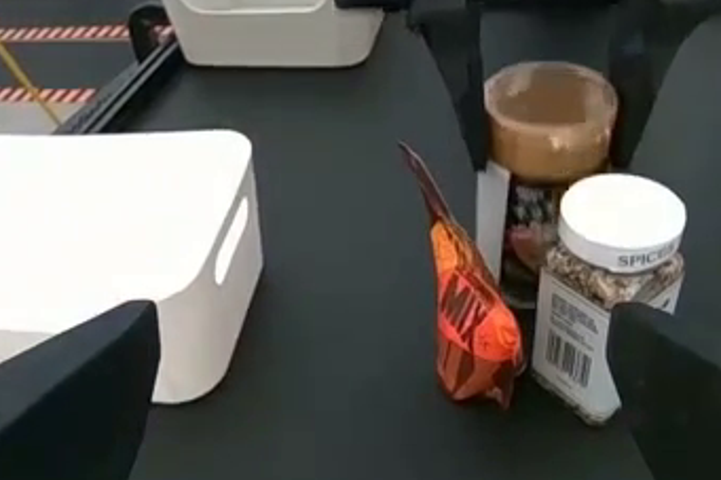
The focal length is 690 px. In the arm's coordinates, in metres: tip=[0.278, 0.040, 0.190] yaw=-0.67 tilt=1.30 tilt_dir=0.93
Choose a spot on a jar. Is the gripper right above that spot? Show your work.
Jar: pixel (614, 261)
Where the gripper would land: below the picture
Gap right in the picture: about 0.085 m
Gap up in the picture: about 0.116 m
Picture right, in the arm's axes = (cos(yaw), sin(yaw)) = (cos(-0.67), sin(-0.67)) = (0.784, -0.621)
Picture up, in the arm's axes = (-sin(yaw), cos(yaw)) = (0.621, 0.784)
Move = gap right * picture right + gap up * picture up = 0.085 * (0.784, -0.621) + 0.116 * (0.621, 0.784) = (0.139, 0.038) m
New position = tip + move = (0.278, 0.040) + (0.139, 0.038) = (0.417, 0.078) m
Distance to move = sqrt(0.139^2 + 0.038^2) = 0.144 m
Lined up (within 0.02 m)? 0.144 >= 0.02, so no
